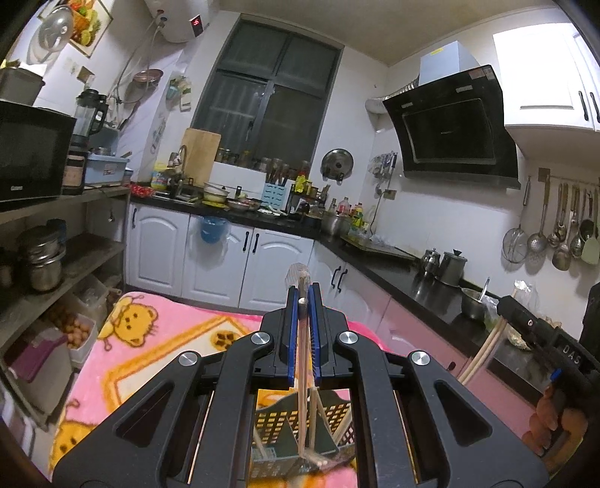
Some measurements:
how far past the pink bear blanket located at (150, 350) is the surface at (224, 112), depth-wise
56.4 in

How far is it from the dark perforated utensil basket located at (285, 423) over to the surface at (467, 117)?
52.3 in

Which one's further back, the dark perforated utensil basket located at (285, 423) or the surface at (173, 163)?
The surface at (173, 163)

